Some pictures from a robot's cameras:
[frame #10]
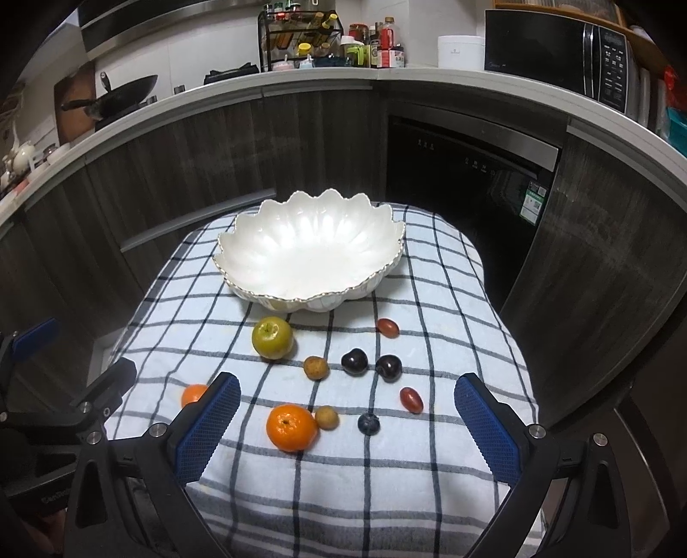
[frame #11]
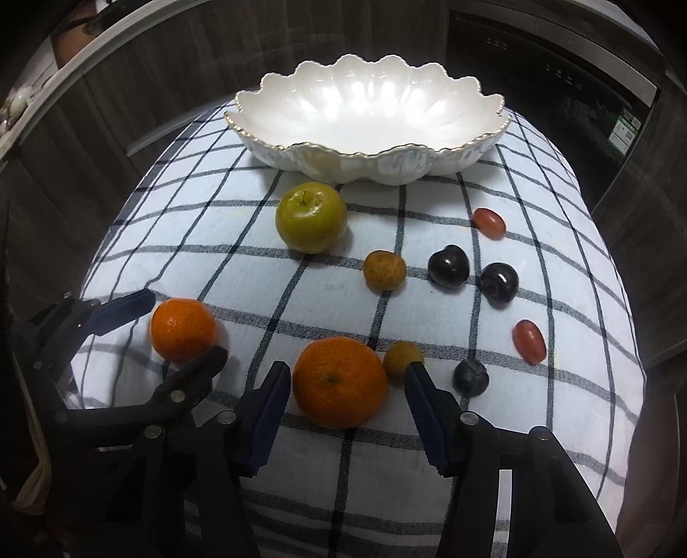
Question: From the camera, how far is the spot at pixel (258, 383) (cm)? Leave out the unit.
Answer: 14.3

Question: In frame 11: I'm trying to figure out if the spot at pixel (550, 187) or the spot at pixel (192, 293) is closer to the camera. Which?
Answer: spot at pixel (192, 293)

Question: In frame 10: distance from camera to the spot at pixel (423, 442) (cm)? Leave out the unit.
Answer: 21.7

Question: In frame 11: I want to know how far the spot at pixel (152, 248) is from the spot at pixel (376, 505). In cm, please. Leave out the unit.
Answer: 27.0

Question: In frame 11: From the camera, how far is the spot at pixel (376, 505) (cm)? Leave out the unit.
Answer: 10.6

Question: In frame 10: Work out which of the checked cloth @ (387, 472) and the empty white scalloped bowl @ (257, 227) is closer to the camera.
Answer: checked cloth

